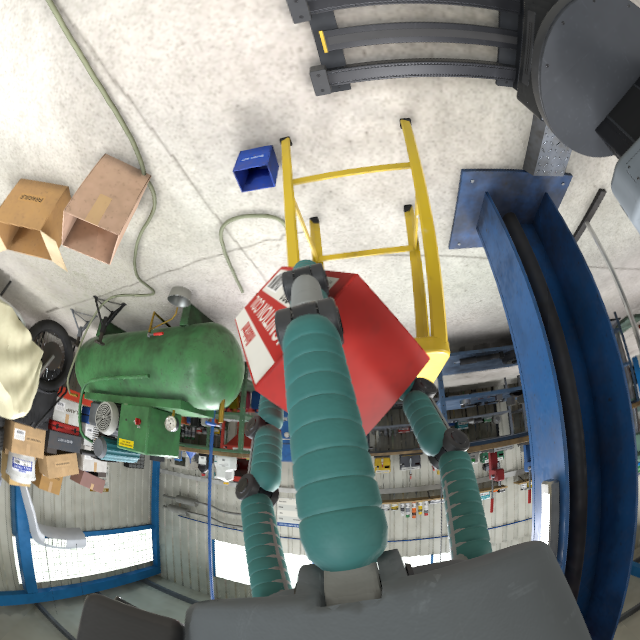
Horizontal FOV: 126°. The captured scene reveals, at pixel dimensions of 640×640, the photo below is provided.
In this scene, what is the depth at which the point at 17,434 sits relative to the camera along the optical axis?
4.834ft

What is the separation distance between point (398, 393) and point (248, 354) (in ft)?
0.286

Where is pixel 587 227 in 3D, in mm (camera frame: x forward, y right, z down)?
(857, 1193, -413)

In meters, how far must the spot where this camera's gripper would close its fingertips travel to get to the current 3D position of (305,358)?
0.111

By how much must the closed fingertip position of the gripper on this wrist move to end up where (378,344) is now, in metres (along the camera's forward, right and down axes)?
(-0.034, 0.025, -0.008)

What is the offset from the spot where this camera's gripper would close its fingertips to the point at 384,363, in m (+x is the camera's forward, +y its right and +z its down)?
(-0.031, 0.029, 0.003)

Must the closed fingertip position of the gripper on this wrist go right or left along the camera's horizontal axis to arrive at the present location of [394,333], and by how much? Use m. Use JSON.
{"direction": "right", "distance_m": 0.034}

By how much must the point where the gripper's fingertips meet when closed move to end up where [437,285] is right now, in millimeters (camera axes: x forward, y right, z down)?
(298, 200, -79)

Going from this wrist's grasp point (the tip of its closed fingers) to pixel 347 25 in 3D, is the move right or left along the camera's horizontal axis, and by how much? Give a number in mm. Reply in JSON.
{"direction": "right", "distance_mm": 59}

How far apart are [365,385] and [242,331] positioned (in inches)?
4.25

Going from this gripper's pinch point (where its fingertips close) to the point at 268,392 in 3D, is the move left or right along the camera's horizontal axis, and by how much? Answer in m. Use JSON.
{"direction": "left", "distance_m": 0.027}

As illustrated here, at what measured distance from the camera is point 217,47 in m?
0.451

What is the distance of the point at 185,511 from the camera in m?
4.048

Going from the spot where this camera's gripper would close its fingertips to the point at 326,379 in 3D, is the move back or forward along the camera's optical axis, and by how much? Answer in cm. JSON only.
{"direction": "back", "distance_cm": 11.5}

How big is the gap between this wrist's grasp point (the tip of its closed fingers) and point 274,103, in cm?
75.6

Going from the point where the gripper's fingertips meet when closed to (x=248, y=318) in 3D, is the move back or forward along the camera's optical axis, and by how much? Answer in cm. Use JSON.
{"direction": "forward", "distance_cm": 5.0}

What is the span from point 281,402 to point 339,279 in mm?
64

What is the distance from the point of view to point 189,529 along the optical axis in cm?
403.7

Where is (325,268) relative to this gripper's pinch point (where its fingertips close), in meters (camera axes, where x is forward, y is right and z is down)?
(1.150, 0.021, -0.257)

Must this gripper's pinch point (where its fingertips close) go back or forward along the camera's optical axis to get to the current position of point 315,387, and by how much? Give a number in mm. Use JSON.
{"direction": "back", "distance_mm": 116}
